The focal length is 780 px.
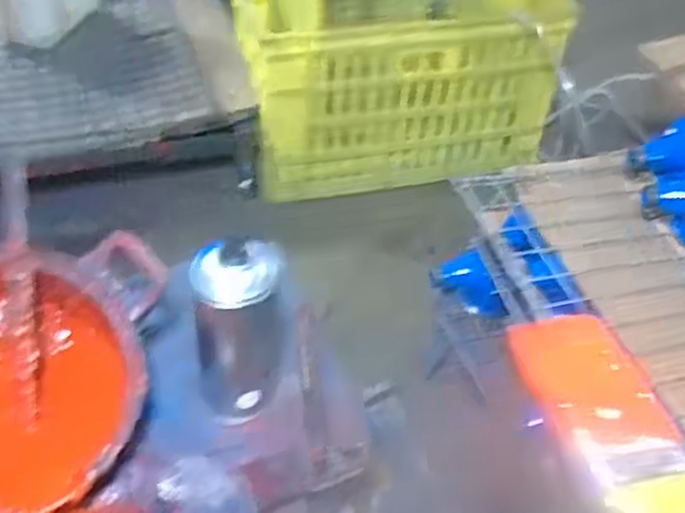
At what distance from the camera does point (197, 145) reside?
1175 millimetres

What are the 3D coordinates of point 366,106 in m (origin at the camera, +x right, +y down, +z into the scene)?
(0.036, -0.226, 1.172)

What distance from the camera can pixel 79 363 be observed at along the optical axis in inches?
25.45

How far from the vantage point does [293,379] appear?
2.244ft

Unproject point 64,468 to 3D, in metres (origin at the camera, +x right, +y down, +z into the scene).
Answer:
(-0.212, 0.162, 0.603)

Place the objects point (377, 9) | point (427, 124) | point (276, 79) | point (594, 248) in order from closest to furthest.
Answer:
point (594, 248) < point (276, 79) < point (427, 124) < point (377, 9)

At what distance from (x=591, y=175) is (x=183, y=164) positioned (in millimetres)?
627

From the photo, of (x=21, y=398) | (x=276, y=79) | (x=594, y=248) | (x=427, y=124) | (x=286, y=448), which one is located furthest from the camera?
(x=427, y=124)

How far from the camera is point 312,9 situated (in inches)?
42.79

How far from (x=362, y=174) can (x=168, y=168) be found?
303 millimetres

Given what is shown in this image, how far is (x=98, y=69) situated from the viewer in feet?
4.173

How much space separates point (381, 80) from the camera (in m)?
1.145

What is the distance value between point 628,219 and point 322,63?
481 mm

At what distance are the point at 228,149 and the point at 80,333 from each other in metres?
0.578

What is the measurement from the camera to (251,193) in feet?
3.985

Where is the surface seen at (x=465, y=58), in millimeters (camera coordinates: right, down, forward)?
(183, -297, 1152)

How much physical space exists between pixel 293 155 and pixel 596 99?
0.615 meters

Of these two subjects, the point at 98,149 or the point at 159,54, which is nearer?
the point at 98,149

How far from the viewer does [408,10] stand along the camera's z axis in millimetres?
1351

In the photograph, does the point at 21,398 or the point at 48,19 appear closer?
the point at 21,398

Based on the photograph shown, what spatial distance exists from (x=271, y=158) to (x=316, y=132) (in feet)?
0.272

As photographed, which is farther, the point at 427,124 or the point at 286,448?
the point at 427,124

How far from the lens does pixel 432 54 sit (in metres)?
1.141
